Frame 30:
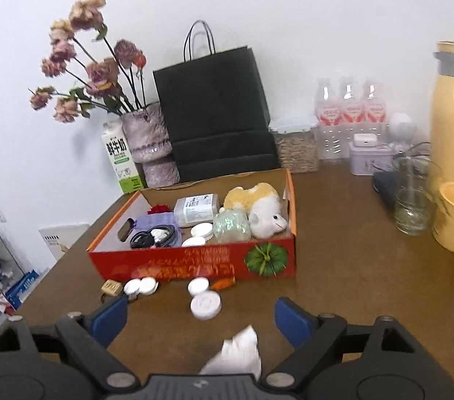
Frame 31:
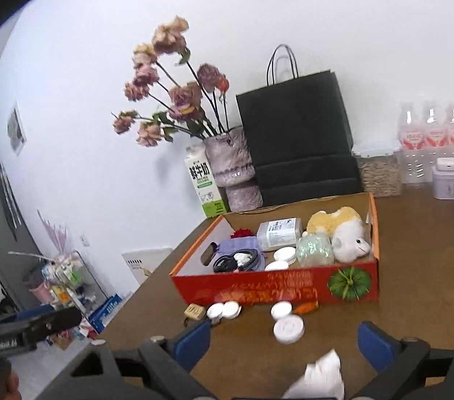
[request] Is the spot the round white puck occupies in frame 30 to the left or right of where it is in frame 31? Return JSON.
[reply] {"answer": "left"}
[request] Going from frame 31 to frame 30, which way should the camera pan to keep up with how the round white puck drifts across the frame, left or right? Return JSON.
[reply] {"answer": "left"}
